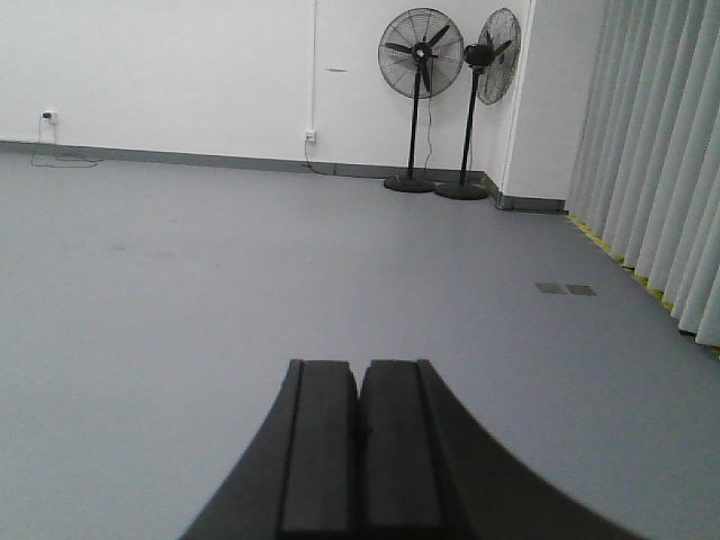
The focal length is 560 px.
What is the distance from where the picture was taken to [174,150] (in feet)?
14.626

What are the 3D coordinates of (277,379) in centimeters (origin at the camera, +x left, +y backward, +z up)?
(25.7, -171.7, -39.8)

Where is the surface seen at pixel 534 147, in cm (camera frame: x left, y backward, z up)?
(-109.7, -353.4, 64.7)

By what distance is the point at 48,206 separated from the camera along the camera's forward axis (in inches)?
129.42

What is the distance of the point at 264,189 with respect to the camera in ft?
12.772

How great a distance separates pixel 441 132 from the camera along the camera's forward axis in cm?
421.7

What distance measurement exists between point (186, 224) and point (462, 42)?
232.5 cm

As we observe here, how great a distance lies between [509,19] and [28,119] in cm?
368.8

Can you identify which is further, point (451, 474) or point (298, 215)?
point (298, 215)

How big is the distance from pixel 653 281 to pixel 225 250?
1.947 meters

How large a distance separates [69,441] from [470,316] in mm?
1449

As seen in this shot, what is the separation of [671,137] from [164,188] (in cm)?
299.0

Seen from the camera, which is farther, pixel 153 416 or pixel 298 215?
pixel 298 215

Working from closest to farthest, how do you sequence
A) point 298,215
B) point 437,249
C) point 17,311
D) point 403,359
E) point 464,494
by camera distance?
point 464,494 < point 403,359 < point 17,311 < point 437,249 < point 298,215

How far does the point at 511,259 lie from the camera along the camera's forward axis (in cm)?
286.9

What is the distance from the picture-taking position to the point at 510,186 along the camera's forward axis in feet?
11.937

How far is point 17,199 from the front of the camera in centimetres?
337.2

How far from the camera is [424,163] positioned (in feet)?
14.152

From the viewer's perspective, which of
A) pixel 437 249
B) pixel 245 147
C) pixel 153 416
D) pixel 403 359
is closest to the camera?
pixel 153 416

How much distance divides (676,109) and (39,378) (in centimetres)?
256.2

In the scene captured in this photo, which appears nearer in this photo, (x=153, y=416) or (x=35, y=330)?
(x=153, y=416)

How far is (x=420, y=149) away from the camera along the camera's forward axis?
168.27 inches

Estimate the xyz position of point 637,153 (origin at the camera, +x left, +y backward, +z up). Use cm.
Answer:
(-127.3, -259.4, 44.7)
